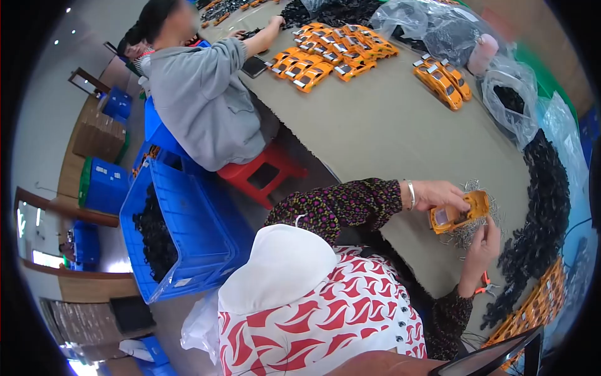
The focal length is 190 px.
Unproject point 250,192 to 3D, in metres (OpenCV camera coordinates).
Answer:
(-0.303, 0.044, 0.978)

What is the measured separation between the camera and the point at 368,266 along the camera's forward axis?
0.277m

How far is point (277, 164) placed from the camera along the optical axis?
1048 mm

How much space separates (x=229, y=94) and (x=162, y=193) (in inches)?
20.13

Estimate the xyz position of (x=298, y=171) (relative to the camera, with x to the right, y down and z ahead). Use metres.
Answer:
(-0.064, -0.077, 1.172)

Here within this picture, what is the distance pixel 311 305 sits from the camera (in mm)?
161

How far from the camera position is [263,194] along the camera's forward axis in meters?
1.036

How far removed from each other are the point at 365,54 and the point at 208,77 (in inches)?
17.18

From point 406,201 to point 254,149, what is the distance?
551mm

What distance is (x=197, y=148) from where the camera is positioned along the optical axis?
1.986 feet

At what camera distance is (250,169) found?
867mm

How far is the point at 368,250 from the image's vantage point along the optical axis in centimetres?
43.4

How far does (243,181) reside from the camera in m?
0.892

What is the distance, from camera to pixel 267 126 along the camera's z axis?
2.362ft

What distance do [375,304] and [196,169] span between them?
50.21 inches

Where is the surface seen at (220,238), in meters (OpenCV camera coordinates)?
(-0.429, 0.258, 0.841)

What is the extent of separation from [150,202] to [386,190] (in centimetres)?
113.9
